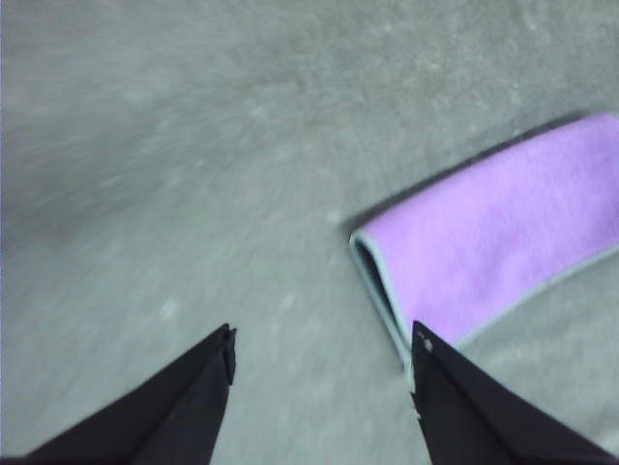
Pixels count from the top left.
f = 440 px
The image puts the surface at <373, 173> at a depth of 326 mm.
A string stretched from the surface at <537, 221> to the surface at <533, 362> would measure 114 mm.
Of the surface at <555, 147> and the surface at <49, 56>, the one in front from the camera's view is the surface at <49, 56>.
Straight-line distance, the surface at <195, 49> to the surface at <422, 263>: 211 mm.
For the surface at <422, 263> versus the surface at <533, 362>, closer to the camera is the surface at <422, 263>.
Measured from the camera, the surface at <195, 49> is 295 mm away.
